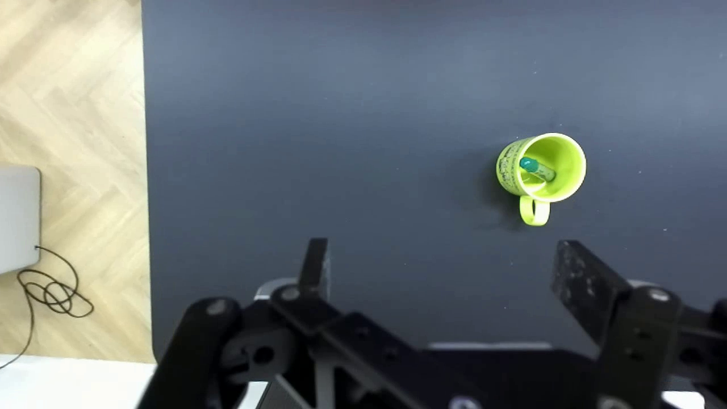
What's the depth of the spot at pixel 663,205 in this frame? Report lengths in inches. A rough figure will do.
about 25 inches
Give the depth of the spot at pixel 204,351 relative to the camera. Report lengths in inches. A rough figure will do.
about 4 inches
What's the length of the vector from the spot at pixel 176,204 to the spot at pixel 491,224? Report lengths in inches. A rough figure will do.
about 19 inches
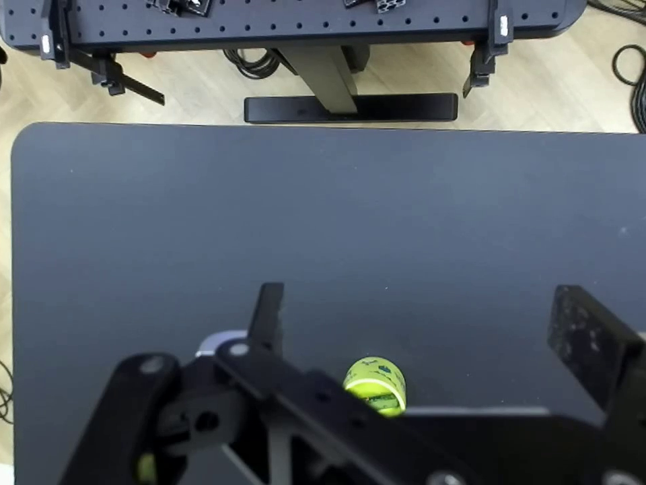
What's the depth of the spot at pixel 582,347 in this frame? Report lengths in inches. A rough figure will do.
about 6 inches
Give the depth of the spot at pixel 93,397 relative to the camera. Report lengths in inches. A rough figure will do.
about 30 inches
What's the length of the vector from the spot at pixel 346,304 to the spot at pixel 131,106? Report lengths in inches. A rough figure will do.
about 45 inches
